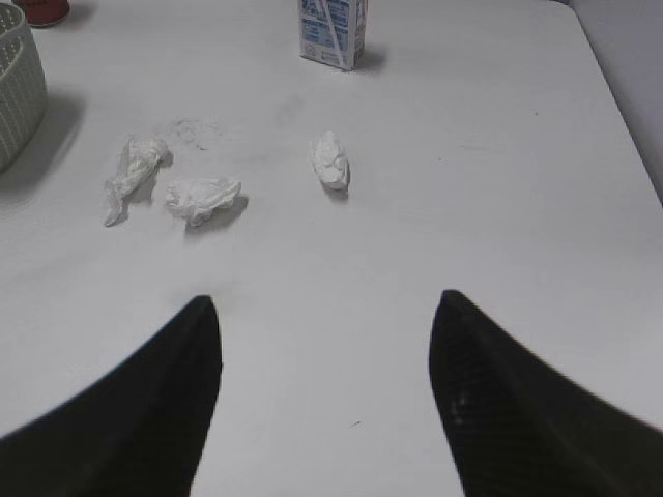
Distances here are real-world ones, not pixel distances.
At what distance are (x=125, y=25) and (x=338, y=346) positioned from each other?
0.49 m

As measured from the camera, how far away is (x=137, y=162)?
0.46 meters

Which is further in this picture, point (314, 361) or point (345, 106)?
point (345, 106)

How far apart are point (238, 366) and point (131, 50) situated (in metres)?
0.42

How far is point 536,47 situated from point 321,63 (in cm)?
24.9

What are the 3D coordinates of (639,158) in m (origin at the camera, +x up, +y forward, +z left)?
(0.066, 0.477, -0.284)

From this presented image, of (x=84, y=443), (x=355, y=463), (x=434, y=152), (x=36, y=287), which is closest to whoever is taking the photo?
(x=84, y=443)

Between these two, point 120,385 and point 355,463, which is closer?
point 120,385

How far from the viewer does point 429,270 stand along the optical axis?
0.39 metres

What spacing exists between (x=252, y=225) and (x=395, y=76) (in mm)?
251

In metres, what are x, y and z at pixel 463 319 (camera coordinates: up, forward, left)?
(-0.018, 0.103, -0.026)

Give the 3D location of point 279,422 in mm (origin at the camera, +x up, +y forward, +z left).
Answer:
(-122, 321, 34)

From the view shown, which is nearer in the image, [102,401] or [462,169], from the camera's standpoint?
[102,401]

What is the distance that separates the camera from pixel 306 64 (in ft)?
1.87

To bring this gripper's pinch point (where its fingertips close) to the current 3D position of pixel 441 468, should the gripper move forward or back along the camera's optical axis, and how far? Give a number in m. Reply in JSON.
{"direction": "forward", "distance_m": 0.182}

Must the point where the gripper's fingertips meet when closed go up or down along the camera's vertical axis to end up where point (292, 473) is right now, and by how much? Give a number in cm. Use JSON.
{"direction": "down", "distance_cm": 11.9}

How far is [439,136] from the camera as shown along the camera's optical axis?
0.49 m

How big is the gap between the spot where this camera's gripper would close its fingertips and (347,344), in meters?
0.24

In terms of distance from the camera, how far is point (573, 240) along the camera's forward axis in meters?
0.41

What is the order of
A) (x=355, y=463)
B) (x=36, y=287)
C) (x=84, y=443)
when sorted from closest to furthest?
(x=84, y=443), (x=355, y=463), (x=36, y=287)

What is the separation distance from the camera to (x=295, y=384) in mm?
337

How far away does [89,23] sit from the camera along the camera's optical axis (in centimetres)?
62.4

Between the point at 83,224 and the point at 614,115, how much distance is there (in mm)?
512

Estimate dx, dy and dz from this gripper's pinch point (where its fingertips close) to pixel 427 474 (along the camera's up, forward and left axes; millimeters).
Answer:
(-119, 180, -56)

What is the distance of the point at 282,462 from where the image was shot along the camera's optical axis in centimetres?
30.6

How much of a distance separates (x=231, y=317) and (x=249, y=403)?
0.07m

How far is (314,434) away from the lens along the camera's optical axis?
1.040 feet
